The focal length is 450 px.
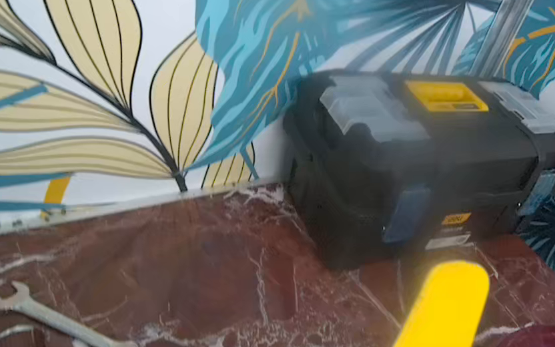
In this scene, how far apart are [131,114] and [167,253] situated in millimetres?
157

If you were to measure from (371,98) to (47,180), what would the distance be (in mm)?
389

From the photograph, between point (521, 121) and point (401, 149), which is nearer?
point (401, 149)

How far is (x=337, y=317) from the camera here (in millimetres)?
525

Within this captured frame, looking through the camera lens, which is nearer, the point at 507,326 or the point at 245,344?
the point at 245,344

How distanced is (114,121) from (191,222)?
0.145 meters

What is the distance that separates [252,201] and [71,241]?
22.1 cm

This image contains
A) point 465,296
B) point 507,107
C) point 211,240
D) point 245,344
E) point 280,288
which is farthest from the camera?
point 507,107

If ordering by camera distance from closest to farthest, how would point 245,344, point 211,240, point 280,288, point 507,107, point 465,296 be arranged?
point 465,296, point 245,344, point 280,288, point 211,240, point 507,107

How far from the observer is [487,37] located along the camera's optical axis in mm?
763

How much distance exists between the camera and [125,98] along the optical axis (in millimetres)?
543

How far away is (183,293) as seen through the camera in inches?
20.27

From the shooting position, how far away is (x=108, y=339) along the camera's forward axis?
45.7 centimetres

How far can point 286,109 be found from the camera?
65.9 cm

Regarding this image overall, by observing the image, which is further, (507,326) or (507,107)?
(507,107)

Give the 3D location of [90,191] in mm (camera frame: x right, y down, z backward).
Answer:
(-223, 21, -593)

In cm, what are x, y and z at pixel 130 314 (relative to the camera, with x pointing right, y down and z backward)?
(-14.6, 13.6, -48.5)

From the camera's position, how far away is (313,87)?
56.4 cm

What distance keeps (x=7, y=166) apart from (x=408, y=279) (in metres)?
0.487

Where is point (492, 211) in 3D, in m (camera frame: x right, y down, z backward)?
(0.316, 0.052, -0.614)

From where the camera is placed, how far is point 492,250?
669mm

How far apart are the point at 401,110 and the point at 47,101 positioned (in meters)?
0.389

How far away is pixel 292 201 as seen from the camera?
660 mm
